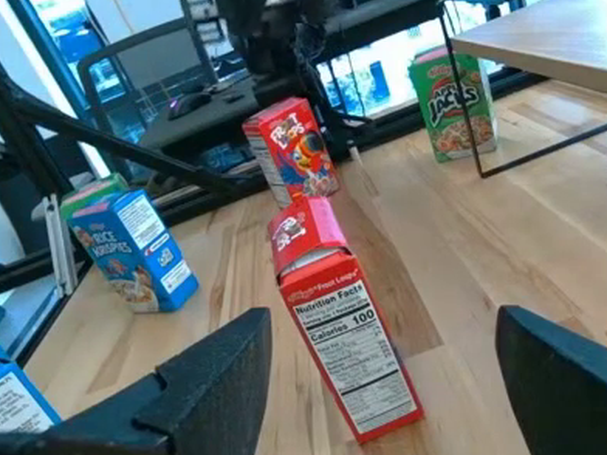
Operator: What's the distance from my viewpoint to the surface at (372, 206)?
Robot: 22.3 in
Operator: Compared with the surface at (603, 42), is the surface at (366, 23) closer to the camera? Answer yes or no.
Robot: no
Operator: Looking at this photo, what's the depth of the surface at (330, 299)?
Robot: 9.4 in
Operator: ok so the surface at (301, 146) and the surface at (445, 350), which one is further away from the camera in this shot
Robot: the surface at (301, 146)
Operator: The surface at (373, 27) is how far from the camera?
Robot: 42.5 in
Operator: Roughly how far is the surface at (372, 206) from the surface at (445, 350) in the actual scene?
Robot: 10.4 in
